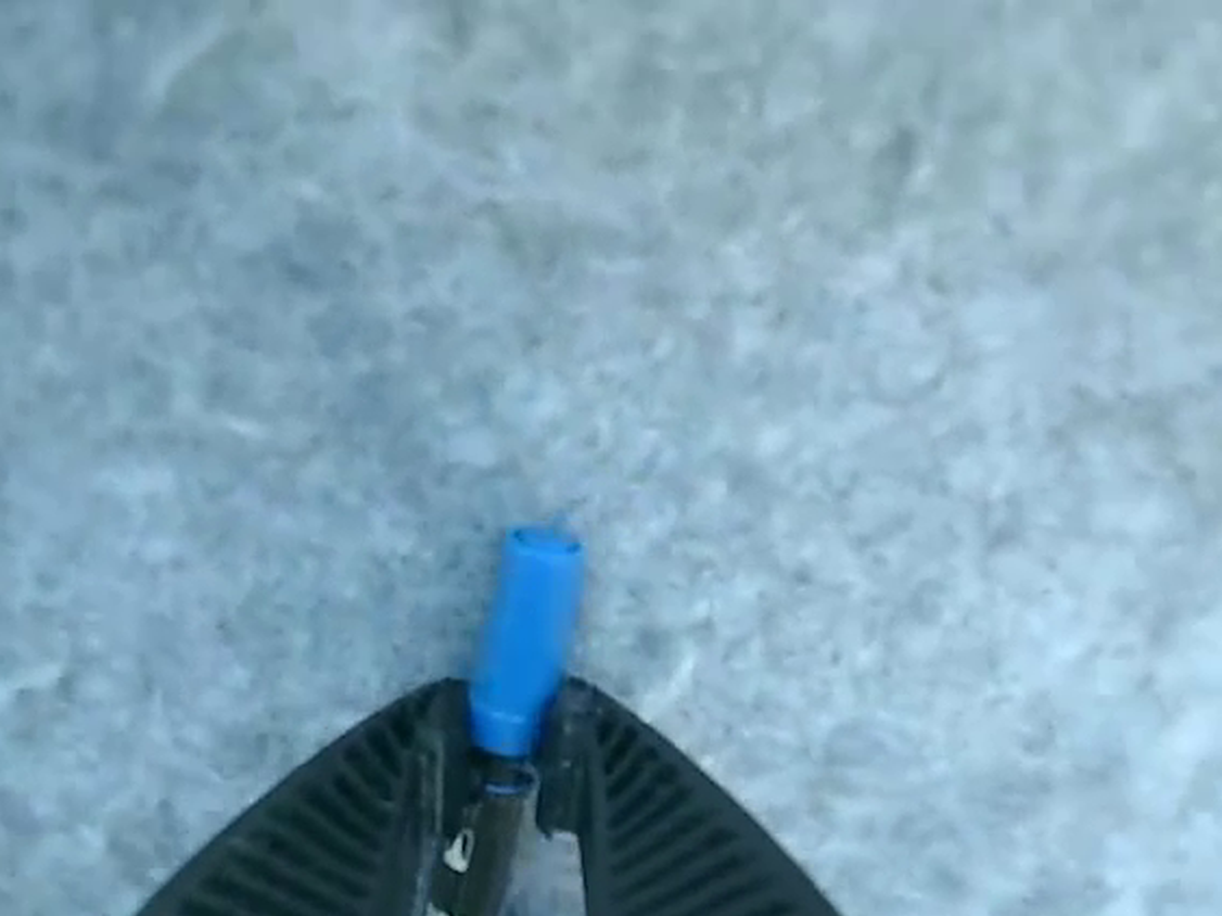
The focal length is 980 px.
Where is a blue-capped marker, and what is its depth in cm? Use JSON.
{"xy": [526, 619], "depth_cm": 11.0}
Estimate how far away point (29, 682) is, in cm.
11.9
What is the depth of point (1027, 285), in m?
0.096
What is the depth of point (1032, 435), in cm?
10.2
